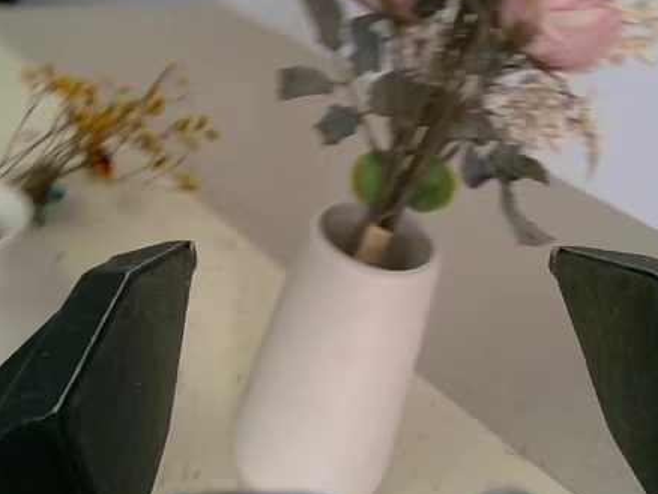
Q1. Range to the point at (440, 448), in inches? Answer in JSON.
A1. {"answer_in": 14.0}

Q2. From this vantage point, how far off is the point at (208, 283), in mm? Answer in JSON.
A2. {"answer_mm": 417}

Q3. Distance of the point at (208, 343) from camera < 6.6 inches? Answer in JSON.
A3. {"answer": false}

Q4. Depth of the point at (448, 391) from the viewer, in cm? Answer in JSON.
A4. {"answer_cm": 39.3}

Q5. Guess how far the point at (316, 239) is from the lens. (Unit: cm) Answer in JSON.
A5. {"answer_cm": 24.1}

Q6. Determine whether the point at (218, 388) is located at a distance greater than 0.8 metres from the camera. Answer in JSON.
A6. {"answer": false}

